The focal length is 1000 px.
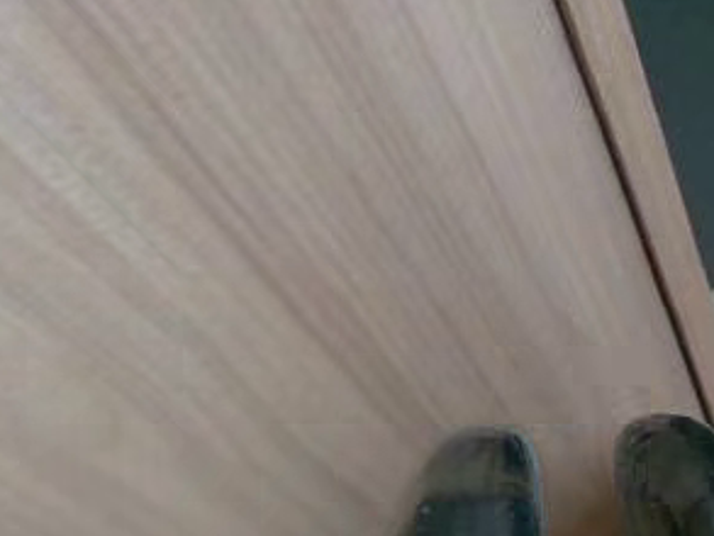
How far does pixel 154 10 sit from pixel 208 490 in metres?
0.152

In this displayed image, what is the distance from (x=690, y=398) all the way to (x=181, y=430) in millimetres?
218

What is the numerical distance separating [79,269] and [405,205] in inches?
3.36

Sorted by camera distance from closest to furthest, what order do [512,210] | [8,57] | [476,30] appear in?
[8,57] < [476,30] < [512,210]

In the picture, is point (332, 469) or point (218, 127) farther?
point (332, 469)

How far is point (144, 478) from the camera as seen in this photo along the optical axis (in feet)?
0.973

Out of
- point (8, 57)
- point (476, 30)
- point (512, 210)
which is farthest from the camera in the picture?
point (512, 210)

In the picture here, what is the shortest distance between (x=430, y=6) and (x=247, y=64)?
4.6cm

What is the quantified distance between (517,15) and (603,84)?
3.9 cm

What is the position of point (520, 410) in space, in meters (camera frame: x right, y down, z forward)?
(0.059, 0.052, 0.354)

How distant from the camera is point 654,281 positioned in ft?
1.122

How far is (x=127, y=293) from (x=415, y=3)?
0.326 ft

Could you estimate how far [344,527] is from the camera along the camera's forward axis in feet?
1.152

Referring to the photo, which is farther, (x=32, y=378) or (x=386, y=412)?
(x=386, y=412)

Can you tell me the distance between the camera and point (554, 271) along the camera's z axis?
1.039 ft

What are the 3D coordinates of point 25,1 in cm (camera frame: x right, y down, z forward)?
(-6.3, -5.1, 20.9)

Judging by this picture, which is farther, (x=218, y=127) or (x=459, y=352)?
(x=459, y=352)

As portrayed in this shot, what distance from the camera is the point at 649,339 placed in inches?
14.25

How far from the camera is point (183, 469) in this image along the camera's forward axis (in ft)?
0.986

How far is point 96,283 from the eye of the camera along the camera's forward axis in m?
0.252

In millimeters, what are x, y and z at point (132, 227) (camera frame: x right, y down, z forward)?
(-52, -9, 247)

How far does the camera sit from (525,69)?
265mm

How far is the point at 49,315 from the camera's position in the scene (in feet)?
0.825
